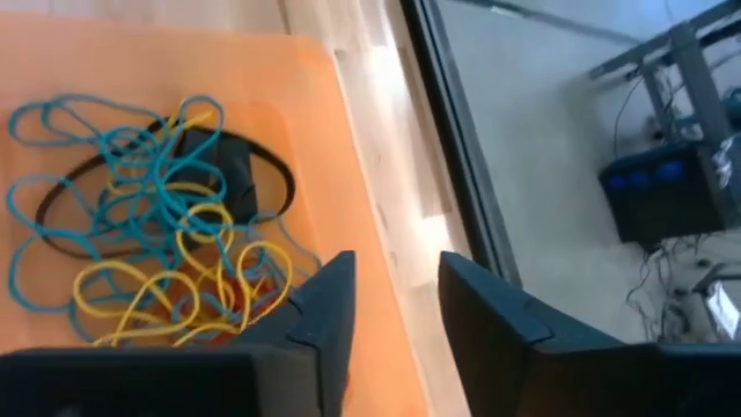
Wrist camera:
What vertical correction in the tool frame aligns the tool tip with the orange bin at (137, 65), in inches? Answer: up: 2.2 inches
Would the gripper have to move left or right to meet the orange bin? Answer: left
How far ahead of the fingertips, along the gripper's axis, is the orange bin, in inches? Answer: about 6.2 inches
